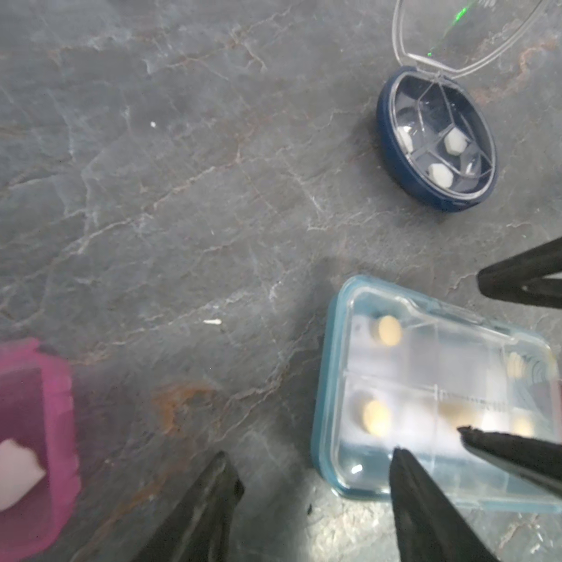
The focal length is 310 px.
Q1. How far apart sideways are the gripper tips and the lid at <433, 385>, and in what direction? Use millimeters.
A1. 50 mm to the right or so.

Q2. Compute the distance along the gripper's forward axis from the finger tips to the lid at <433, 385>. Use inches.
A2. 1.3 in.

